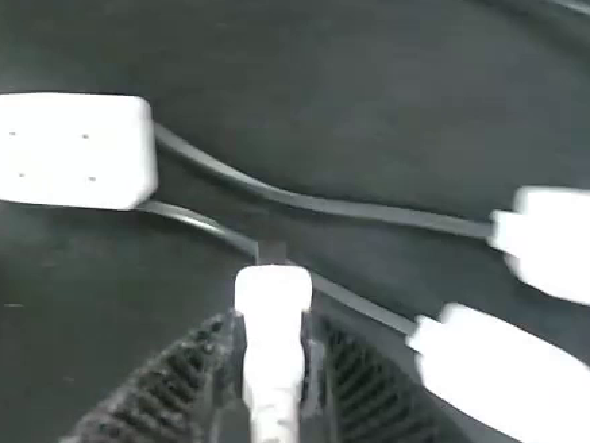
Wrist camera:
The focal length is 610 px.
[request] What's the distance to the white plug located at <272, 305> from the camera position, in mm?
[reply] 130 millimeters
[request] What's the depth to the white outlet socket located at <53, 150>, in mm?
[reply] 178 millimeters
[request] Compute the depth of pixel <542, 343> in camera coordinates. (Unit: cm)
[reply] 19.8 centimeters
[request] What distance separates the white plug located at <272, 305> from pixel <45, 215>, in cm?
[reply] 10.6 centimeters
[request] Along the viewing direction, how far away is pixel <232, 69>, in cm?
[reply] 18.6 centimeters
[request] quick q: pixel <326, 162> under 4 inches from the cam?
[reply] no
